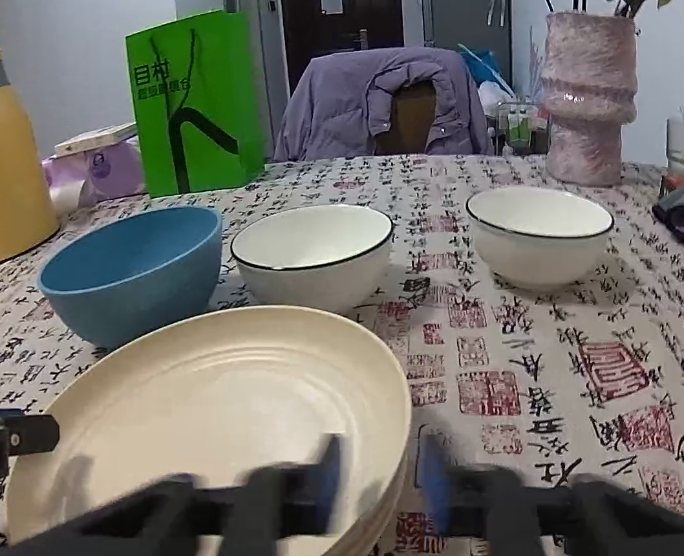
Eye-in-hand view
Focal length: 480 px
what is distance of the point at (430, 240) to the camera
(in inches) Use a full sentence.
From the lens, the point at (430, 240) is about 18.2 inches away.
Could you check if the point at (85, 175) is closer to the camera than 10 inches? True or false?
false
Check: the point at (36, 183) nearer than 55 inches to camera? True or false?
true
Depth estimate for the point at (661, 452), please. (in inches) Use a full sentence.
The range from the camera to the point at (661, 452) is 7.7 inches.
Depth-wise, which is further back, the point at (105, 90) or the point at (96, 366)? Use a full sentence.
Depth comparison of the point at (105, 90) and the point at (96, 366): the farther is the point at (105, 90).
